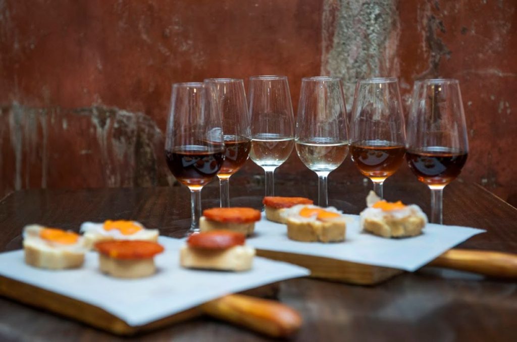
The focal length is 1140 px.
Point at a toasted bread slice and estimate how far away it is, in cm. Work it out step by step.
Pixel: (217, 258)
Opposite edges: (179, 258), (253, 259)
Span in the image = √((253 - 179)² + (259 - 258)²) = 74 px
Actual span ≈ 5.9 cm
Depth = focal length × actual span / span in the image = 1140 × 5.9 / 74 = 90.9 cm
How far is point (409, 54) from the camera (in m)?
1.614
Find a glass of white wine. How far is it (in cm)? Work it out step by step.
Pixel: (321, 129)
Opposite edges: (321, 76), (322, 206)
Span in the image = √((322 - 321)² + (206 - 76)²) = 130 px
Actual span ≈ 14.2 cm
Depth = focal length × actual span / span in the image = 1140 × 14.2 / 130 = 124.5 cm
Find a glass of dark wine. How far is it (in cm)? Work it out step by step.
Pixel: (194, 140)
Opposite edges: (193, 82), (196, 231)
Span in the image = √((196 - 193)² + (231 - 82)²) = 149 px
Actual span ≈ 14.8 cm
Depth = focal length × actual span / span in the image = 1140 × 14.8 / 149 = 113.2 cm
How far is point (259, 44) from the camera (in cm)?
162.5
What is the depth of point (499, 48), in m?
1.603
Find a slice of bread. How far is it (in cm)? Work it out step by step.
Pixel: (101, 237)
Opposite edges: (84, 240), (157, 235)
Span in the image = √((157 - 84)² + (240 - 235)²) = 73 px
Actual span ≈ 6.4 cm
Depth = focal length × actual span / span in the image = 1140 × 6.4 / 73 = 99.9 cm
